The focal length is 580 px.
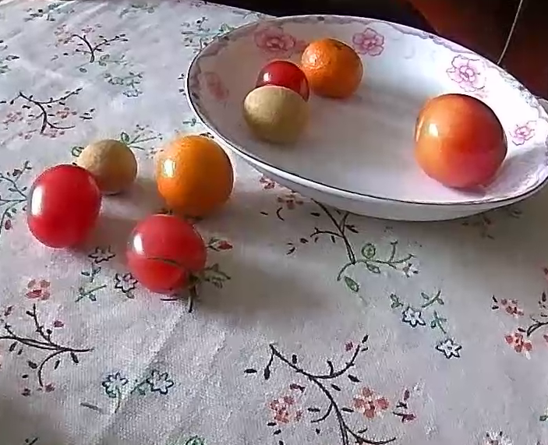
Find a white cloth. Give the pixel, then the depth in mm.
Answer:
[423, 344], 202 mm

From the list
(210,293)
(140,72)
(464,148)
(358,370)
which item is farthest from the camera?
(140,72)

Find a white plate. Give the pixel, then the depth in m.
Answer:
(533, 172), 0.241 m

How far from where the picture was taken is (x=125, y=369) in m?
0.18

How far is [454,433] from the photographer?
0.576 ft

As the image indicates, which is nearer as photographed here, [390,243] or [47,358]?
[47,358]

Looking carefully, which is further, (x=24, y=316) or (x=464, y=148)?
(x=464, y=148)

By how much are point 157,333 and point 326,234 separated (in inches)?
3.29

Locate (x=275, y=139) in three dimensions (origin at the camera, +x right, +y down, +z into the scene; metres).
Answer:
(0.001, -0.038, 0.265)

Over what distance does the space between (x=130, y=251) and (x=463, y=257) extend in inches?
5.35

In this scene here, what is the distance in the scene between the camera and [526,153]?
0.866 ft

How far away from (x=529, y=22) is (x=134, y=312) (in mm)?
475

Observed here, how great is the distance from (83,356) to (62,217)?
0.06 metres

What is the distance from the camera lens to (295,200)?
10.05 inches

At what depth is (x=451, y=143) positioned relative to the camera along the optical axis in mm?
240

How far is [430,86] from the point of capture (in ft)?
1.07

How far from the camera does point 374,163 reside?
0.27 meters

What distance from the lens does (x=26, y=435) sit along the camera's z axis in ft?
0.53

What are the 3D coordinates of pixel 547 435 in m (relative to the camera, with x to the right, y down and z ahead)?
(0.098, 0.067, 0.176)
